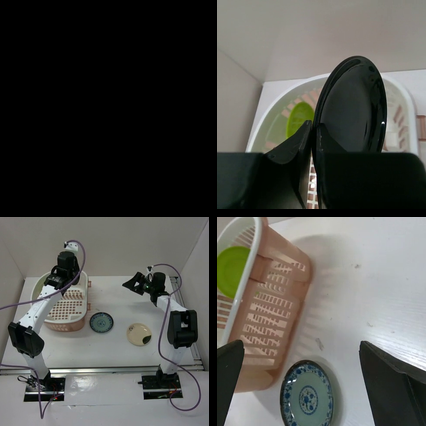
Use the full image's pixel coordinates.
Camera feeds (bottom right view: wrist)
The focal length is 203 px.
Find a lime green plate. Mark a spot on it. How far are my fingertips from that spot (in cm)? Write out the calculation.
Where the fingertips would meet: pixel (300, 345), depth ≈ 14.9 cm
Lime green plate: pixel (231, 271), depth ≈ 55.7 cm
Forward = object depth - fingertip depth = 55.7 - 14.9 = 40.8 cm
Right of the fingertips ≈ -20.5 cm
Down from the fingertips ≈ -15.0 cm
Distance = √(forward² + right² + down²) = √(40.8² + (-20.5)² + (-15.0)²) = 48.1 cm
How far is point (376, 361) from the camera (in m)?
0.110
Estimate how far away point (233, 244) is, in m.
0.553
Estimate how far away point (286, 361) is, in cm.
47.2
